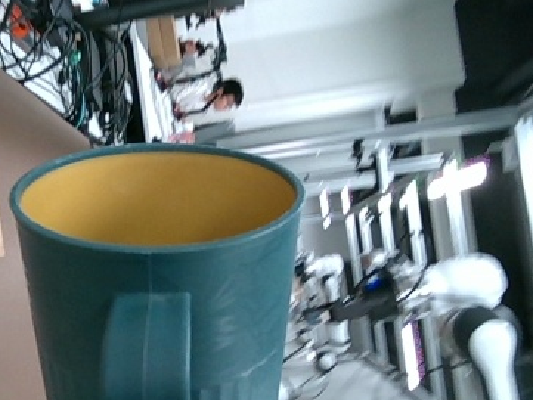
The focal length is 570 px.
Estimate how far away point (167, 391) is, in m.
0.118
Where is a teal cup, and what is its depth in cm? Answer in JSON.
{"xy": [152, 365], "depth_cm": 11.8}
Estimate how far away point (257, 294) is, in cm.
13.7
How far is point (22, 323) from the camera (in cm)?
83.1
